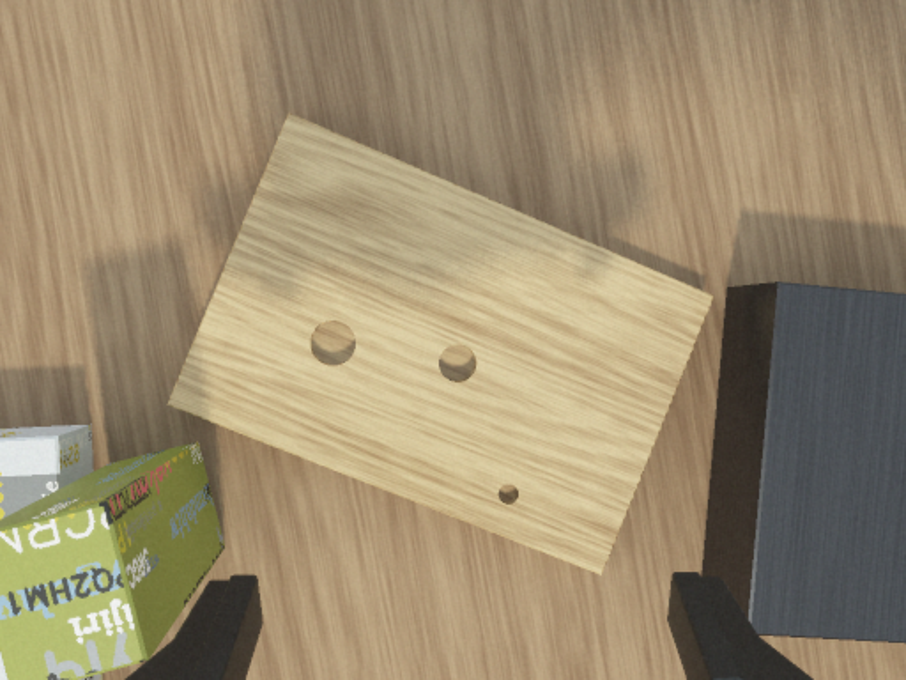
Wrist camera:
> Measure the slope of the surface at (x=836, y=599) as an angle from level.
~0°
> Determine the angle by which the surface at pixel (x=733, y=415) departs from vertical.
~0°
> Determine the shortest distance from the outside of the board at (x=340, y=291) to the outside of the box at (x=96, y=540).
~0.4 inches
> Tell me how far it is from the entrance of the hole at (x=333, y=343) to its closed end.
~0.3 inches
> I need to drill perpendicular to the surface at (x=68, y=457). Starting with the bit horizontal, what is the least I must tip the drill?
~1°
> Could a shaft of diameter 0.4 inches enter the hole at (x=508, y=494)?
nope
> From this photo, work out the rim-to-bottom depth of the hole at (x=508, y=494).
~0.2 inches
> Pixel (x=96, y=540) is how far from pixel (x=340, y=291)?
~4.5 inches
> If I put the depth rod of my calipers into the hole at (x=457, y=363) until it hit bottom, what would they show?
~0.3 inches
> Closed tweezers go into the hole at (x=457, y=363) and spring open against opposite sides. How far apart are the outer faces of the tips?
~0.5 inches
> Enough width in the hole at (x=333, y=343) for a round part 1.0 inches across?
nope
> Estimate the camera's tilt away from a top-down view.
~5°
